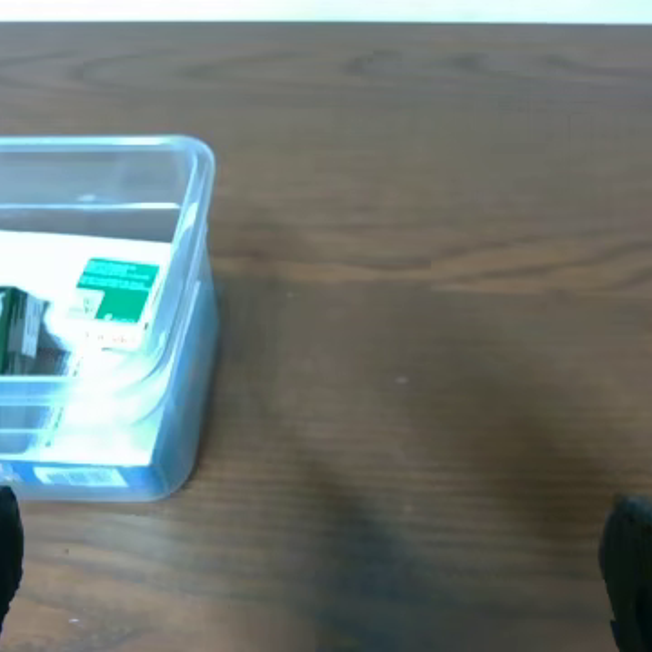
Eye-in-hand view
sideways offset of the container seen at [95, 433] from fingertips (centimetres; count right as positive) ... -8.3
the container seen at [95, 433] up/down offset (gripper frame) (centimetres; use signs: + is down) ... 6.0
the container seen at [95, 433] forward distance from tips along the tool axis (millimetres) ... 114
